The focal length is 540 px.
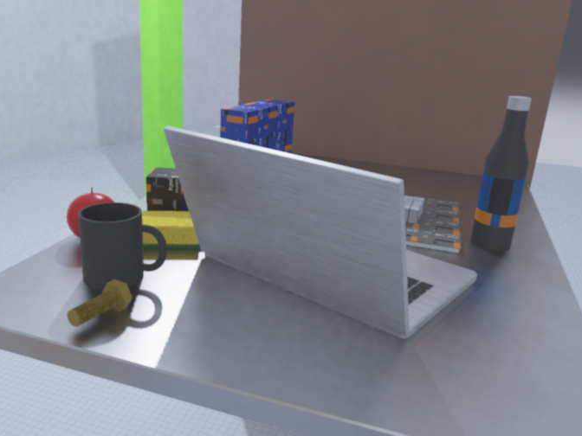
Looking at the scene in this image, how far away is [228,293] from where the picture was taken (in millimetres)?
671

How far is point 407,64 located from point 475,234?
1.832 feet

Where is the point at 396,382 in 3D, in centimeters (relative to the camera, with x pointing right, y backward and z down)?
(10.0, -52.7, 15.7)

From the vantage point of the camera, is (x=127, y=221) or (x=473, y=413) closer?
(x=473, y=413)

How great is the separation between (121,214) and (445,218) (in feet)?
1.839

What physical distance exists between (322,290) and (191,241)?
239 millimetres

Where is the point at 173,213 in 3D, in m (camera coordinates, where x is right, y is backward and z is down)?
(-0.181, -0.829, -0.007)

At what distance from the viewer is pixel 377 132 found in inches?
53.21

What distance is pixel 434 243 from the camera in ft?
2.801

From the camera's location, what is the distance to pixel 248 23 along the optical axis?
4.449ft

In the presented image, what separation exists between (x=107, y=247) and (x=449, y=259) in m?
0.490

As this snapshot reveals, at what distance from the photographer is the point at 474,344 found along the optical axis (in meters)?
0.603

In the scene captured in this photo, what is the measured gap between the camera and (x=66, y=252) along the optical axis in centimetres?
75.2

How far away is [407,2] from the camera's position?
4.079ft

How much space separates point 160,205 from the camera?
0.859 m

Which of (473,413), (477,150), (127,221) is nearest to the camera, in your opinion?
(473,413)

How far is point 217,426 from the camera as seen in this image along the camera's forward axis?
150.6 cm

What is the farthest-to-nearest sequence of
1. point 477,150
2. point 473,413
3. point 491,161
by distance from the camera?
point 477,150 → point 491,161 → point 473,413

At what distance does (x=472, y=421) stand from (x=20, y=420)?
54.49 inches

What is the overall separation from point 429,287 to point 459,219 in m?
0.314

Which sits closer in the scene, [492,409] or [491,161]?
[492,409]

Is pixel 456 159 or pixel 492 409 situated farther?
pixel 456 159

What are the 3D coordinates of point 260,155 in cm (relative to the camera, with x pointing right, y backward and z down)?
(-3.3, -57.4, -6.6)
